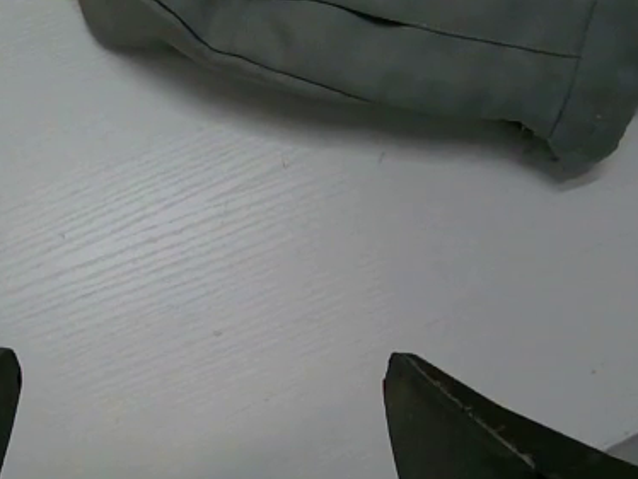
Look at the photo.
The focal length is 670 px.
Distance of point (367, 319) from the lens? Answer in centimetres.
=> about 34.5 centimetres
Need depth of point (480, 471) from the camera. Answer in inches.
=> about 3.8 inches
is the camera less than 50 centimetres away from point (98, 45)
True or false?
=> true
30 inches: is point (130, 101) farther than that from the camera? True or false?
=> false
